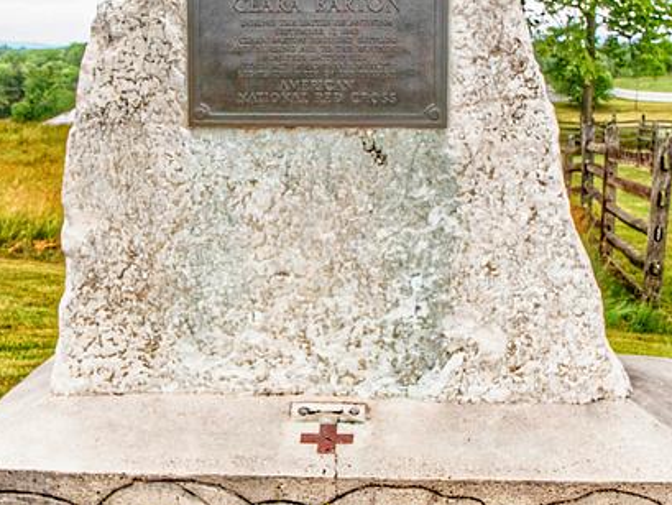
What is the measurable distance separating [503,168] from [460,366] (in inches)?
34.5

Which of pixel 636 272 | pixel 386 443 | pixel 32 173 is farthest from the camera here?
pixel 32 173

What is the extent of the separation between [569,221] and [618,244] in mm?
7644

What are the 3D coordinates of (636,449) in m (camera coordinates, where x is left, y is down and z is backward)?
(-1.18, 0.77, -3.99)

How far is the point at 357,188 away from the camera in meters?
4.32

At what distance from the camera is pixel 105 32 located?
4284 millimetres

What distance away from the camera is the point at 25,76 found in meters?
26.8

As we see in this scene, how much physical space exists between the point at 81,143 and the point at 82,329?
82cm

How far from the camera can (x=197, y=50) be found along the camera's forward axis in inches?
168

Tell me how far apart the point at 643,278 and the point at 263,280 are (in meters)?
6.99

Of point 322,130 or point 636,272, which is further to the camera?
point 636,272

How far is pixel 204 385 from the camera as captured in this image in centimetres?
448

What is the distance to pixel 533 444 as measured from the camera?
4032mm

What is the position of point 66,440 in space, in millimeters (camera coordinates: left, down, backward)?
(1083, 749, -4087)

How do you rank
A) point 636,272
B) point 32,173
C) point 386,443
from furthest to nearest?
point 32,173 → point 636,272 → point 386,443

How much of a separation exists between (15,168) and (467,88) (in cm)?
1292

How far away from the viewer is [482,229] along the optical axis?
14.2ft

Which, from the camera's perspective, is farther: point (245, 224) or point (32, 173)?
point (32, 173)

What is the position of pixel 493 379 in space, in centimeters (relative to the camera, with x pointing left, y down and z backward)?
(-69, 55, -442)

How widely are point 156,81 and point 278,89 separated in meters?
0.52

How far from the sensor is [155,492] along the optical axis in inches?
152

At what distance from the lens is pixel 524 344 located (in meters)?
4.39

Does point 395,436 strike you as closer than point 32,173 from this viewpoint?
Yes
